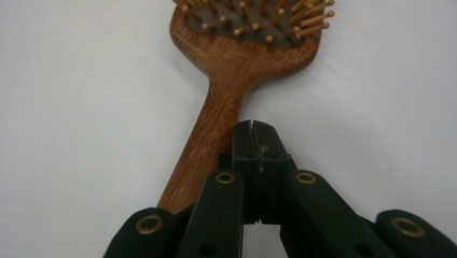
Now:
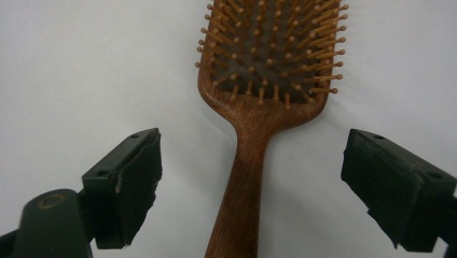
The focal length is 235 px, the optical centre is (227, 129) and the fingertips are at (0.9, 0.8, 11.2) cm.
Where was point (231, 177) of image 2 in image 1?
[197, 123]
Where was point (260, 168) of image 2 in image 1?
[234, 115]
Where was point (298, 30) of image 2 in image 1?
out of view
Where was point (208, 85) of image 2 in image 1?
[180, 26]
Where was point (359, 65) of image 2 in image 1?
[353, 32]
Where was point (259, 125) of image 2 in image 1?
[236, 67]
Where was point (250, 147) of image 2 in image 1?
[223, 90]
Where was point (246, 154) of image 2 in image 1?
[217, 97]
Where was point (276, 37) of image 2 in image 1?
out of view
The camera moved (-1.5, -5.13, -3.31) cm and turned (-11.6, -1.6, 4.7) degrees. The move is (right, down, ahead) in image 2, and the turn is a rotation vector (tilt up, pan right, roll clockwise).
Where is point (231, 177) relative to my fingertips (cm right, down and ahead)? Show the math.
Match in image 1: (197, 123)
Lens distortion: small
With the camera's turn undone = (197, 123) rotated by (11.6, 1.6, -4.7) degrees = (201, 77)
Parallax in y = 77 - 177 = -100 px
Pixels from centre = 77 - 129 = -52 px
Depth = (focal length * move down - pixels from centre * move ahead) / parallax = (235 * (-5.13) - (-52) * (-3.31)) / (-100) = (-1205.55 - 172.12) / (-100) = -1377.67 / (-100) = 13.8 cm
Right of the camera = (x - centre x) * depth / focal length = (231 - 227) * 13.8 / 235 = 0.2 cm
Down from the camera = (y - centre y) * depth / focal length = (177 - 129) * 13.8 / 235 = 2.8 cm
Offset = (right, down, depth) - fingertips = (0.2, 2.8, 13.8) - (0.9, 0.8, 11.2) = (-0.7, 2.0, 2.6) cm
Would the fingertips close on that exact spot? no
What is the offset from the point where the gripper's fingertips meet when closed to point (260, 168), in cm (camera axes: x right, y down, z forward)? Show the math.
Match in image 1: (234, 115)
Lens distortion: small
With the camera's turn undone = (234, 115) rotated by (11.6, 1.6, -4.7) degrees = (238, 65)
Parallax in y = 65 - 168 = -103 px
Pixels from centre = 65 - 129 = -64 px
Depth = (focal length * move down - pixels from centre * move ahead) / parallax = (235 * (-5.13) - (-64) * (-3.31)) / (-103) = (-1205.55 - 211.84) / (-103) = -1417.39 / (-103) = 13.8 cm
Right of the camera = (x - centre x) * depth / focal length = (260 - 227) * 13.8 / 235 = 1.9 cm
Down from the camera = (y - centre y) * depth / focal length = (168 - 129) * 13.8 / 235 = 2.3 cm
Offset = (right, down, depth) - fingertips = (1.9, 2.3, 13.8) - (0.9, 0.8, 11.2) = (1.0, 1.5, 2.6) cm
Would the fingertips close on that exact spot? no
